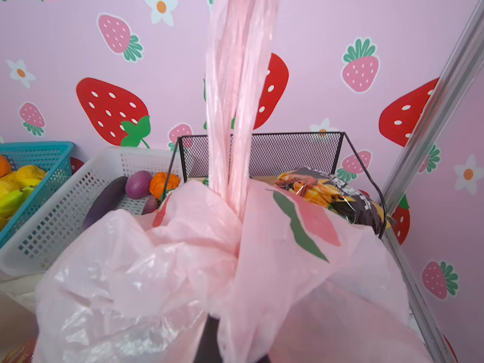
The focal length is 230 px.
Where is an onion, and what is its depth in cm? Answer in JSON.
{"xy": [138, 182], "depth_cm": 58.3}
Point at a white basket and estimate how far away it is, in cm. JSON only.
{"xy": [28, 254], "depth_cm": 42.8}
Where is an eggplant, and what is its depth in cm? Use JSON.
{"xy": [109, 198], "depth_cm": 57.3}
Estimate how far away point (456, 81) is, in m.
0.41
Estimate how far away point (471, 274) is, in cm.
37.9
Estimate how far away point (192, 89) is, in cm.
52.4
